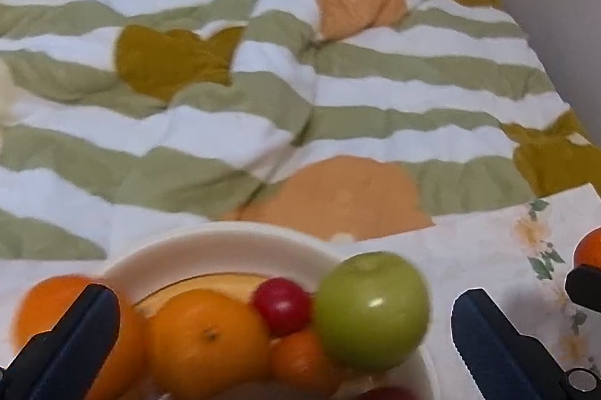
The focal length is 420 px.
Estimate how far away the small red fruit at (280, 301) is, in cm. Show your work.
Physical span ≈ 3.0 cm
Edges: (267, 280), (300, 330)
Apparent span = √((300 − 267)² + (330 − 280)²) = 60 px
Distance from the camera = focal length × physical span ÷ apparent span = 420 × 3.0 ÷ 60 = 21.0 cm
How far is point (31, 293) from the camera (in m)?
0.144
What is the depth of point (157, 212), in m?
0.401
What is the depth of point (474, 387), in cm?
21.7
